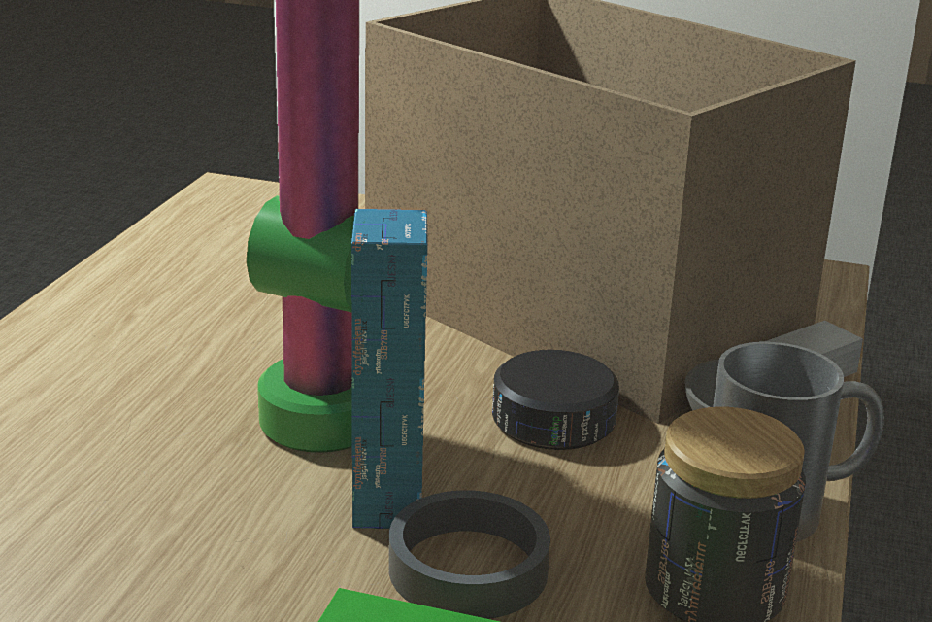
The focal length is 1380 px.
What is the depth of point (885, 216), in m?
3.198
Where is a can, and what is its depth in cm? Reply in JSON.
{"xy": [555, 399], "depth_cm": 90.1}
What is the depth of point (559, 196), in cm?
94.9
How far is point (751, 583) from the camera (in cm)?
72.8
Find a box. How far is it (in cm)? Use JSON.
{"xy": [387, 362], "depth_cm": 77.4}
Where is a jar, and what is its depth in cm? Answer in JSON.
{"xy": [725, 516], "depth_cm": 71.0}
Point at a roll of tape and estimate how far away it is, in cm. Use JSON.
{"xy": [469, 518], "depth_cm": 82.0}
